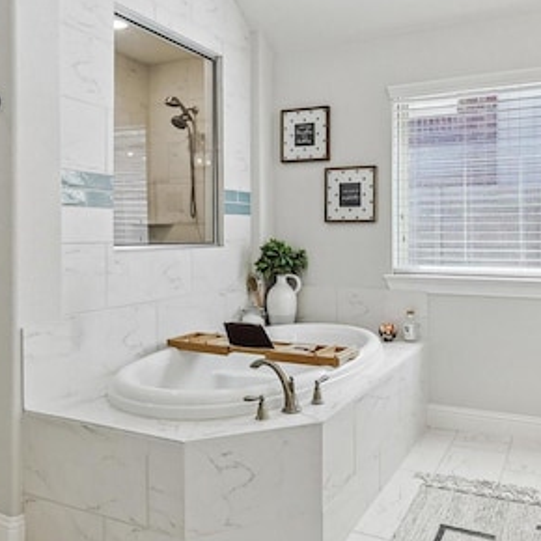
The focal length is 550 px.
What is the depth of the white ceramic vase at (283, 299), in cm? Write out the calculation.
Edges: (286, 273), (278, 324)
Actual span ≈ 32.2 cm
Span in the image = √((286 − 278)² + (324 − 273)²) = 52 px
Depth = focal length × actual span ÷ span in the image = 550 × 32.2 ÷ 52 = 340.6 cm
